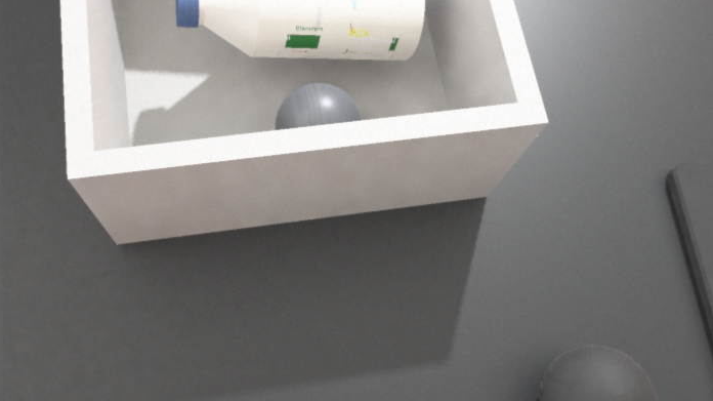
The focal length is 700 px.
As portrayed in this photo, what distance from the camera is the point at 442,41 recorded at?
518mm

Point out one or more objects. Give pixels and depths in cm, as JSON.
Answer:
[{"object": "bottle", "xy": [309, 7], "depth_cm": 44.2}]

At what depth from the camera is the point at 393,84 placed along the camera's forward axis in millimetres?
526

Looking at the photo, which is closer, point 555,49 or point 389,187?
point 389,187

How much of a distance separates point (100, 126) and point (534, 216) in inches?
11.78

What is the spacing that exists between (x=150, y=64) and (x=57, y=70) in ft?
0.220

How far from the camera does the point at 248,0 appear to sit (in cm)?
43.3

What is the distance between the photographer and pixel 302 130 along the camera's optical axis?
1.236 feet

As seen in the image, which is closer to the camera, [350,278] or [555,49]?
[350,278]

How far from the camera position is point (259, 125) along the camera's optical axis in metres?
0.503

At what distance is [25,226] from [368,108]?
25.3 cm

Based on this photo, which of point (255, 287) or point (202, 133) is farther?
point (202, 133)

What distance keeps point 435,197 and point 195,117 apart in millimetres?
181

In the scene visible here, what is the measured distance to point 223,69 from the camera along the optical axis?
51.5 centimetres

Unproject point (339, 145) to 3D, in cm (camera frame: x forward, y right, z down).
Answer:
(37.6, -0.9, -3.0)

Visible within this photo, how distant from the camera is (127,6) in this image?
524mm

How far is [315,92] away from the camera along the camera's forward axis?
0.454 m

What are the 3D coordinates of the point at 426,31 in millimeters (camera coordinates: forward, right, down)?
(545, 54, -131)
